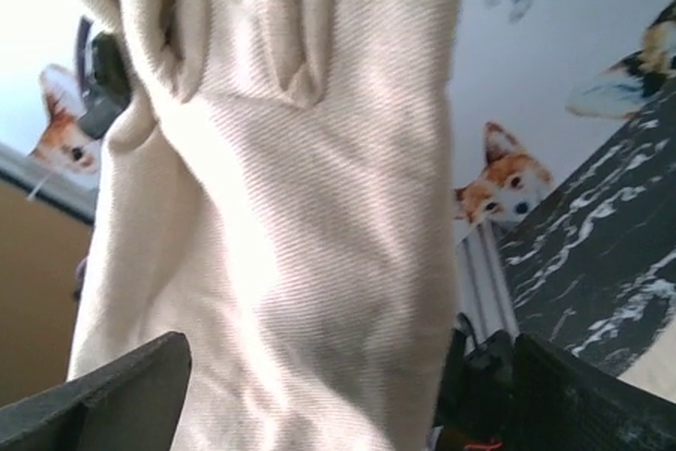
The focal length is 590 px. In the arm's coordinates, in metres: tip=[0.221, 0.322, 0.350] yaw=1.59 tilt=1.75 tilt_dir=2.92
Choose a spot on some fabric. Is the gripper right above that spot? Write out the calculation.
Fabric: at (275, 228)
Where the gripper would land: (350, 342)
Error right in the image ≈ 0.020 m (measured in the arm's xy plane; from this camera angle, the point appears left of the landing spot)
Error up in the image ≈ -0.007 m (measured in the arm's xy plane; from this camera angle, the point appears above the landing spot)
Image right, in the arm's axes = (cos(yaw), sin(yaw)) = (cos(1.59), sin(1.59)) = (-0.019, 1.000)
Image up, in the arm's axes = (-sin(yaw), cos(yaw)) = (-1.000, -0.019)
Move = error right · image right + error up · image up = 0.020 · (-0.019, 1.000) + (-0.007) · (-1.000, -0.019) = (0.007, 0.020) m
Target = tip + move = (0.221, 0.322) + (0.007, 0.020) = (0.228, 0.342) m
Distance to move = √(0.007² + 0.020²) = 0.021 m
Lined up (within 0.02 m)? 0.021 ≥ 0.02, so no
